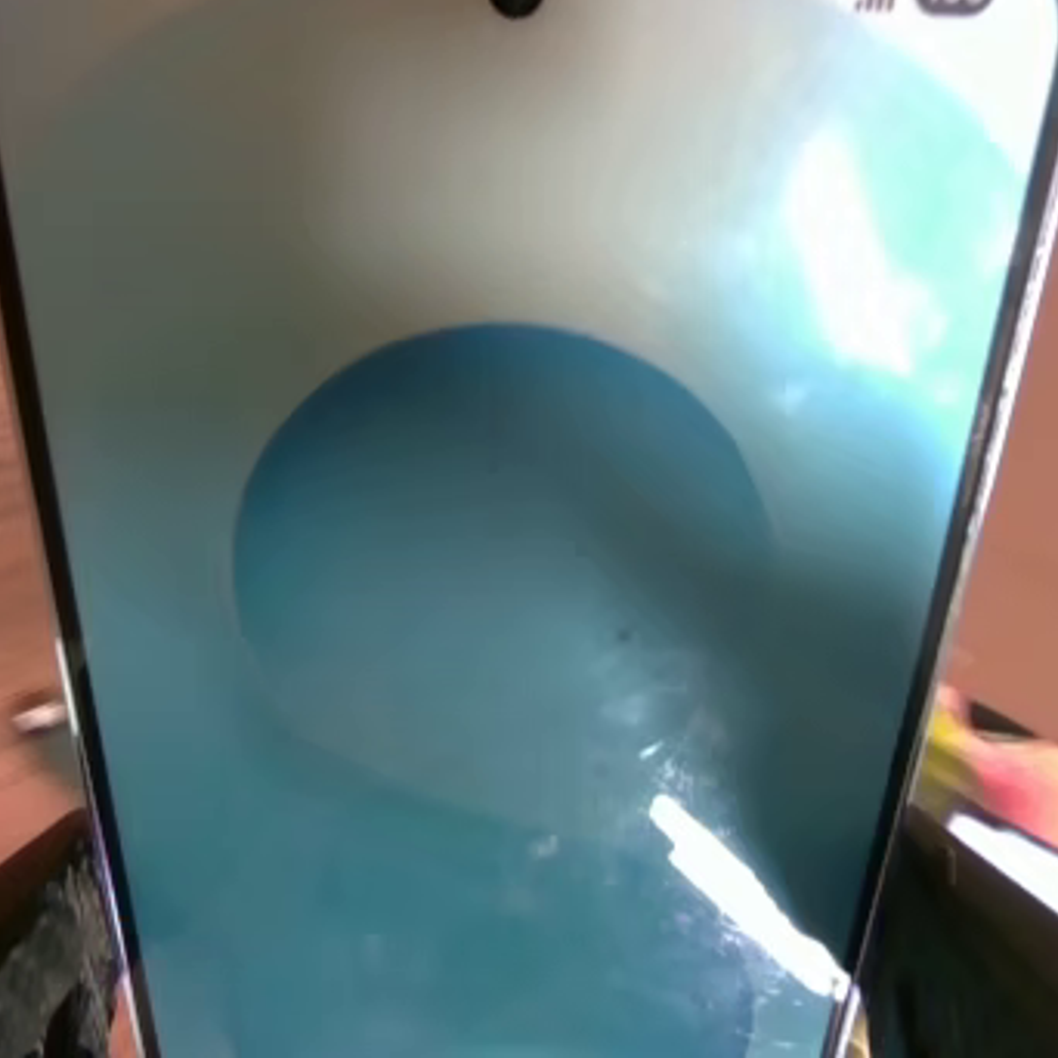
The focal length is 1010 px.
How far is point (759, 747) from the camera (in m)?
0.09
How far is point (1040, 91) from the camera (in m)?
0.06
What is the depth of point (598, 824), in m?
0.09
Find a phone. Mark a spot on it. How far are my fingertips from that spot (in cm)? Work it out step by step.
Where the fingertips would meet: pixel (480, 859), depth: about 9.5 cm
Phone: pixel (521, 249), depth: about 7.2 cm
Ahead = object depth - fingertip depth = 7.2 - 9.5 = -2.3 cm
Right of the fingertips: about 0.3 cm
Down from the fingertips: about -5.2 cm
Distance = sqrt(ahead^2 + right^2 + down^2) = sqrt((-2.3)^2 + 0.3^2 + (-5.2)^2) = 5.7 cm
